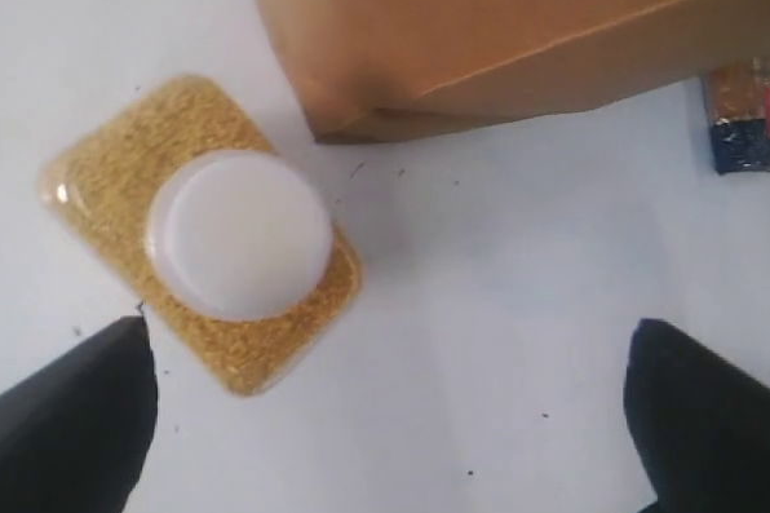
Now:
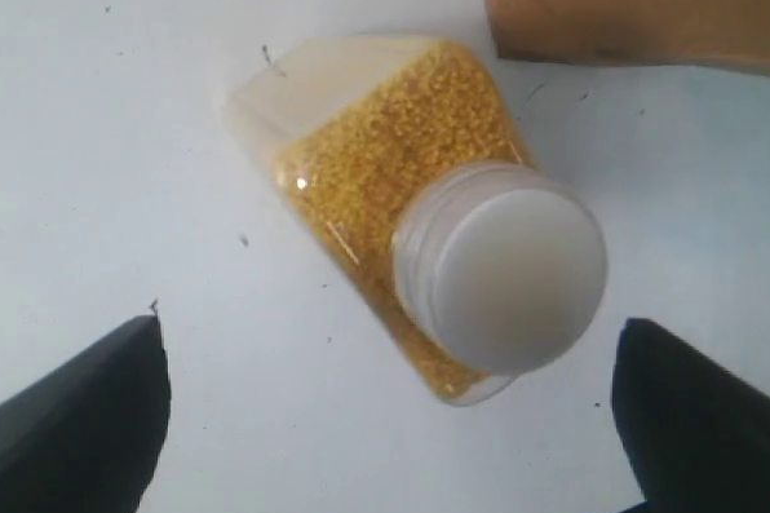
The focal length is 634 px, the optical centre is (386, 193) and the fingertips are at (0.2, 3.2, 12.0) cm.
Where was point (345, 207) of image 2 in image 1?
[109, 211]
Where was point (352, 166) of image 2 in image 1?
[111, 174]
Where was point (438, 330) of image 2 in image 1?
[187, 283]
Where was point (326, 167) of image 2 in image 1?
[87, 176]
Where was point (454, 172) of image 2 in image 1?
[193, 160]
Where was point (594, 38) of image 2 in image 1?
[366, 96]
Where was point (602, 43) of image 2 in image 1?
[373, 98]
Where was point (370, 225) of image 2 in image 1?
[134, 226]
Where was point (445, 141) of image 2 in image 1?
[195, 148]
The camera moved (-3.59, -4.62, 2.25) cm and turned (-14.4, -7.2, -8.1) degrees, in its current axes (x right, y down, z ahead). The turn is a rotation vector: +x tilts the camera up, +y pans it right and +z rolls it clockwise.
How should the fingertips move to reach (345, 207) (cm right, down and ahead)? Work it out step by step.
In image 1: (109, 211)
Lens distortion: small
Corrected for the turn = (109, 211) rotated by (14.4, 7.2, 8.1) degrees = (204, 19)
Shift in y = 19 - 207 = -188 px
Pixels from centre = 19 - 193 = -174 px
Depth = (focal length * move down - pixels from centre * move ahead) / shift = (634 * (-4.62) - (-174) * 2.25) / (-188) = (-2929.08 - (-391.5)) / (-188) = -2537.58 / (-188) = 13.5 cm
Right of the camera = (x - centre x) * depth / focal length = (345 - 386) * 13.5 / 634 = -0.9 cm
Down from the camera = (y - centre y) * depth / focal length = (207 - 193) * 13.5 / 634 = 0.3 cm
Offset = (right, down, depth) - fingertips = (-0.9, 0.3, 13.5) - (0.2, 3.2, 12.0) = (-1.1, -2.9, 1.5) cm
Between the fingers? no
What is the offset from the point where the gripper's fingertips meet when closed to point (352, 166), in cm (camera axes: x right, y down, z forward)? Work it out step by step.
In image 1: (111, 174)
Lens distortion: small
Corrected for the turn = (111, 174) rotated by (14.4, 7.2, 8.1) degrees = (208, -19)
Shift in y = -19 - 166 = -185 px
Pixels from centre = -19 - 193 = -212 px
Depth = (focal length * move down - pixels from centre * move ahead) / shift = (634 * (-4.62) - (-212) * 2.25) / (-185) = (-2929.08 - (-477)) / (-185) = -2452.08 / (-185) = 13.3 cm
Right of the camera = (x - centre x) * depth / focal length = (352 - 386) * 13.3 / 634 = -0.7 cm
Down from the camera = (y - centre y) * depth / focal length = (166 - 193) * 13.3 / 634 = -0.6 cm
Offset = (right, down, depth) - fingertips = (-0.7, -0.6, 13.3) - (0.2, 3.2, 12.0) = (-0.9, -3.8, 1.3) cm
Between the fingers? no
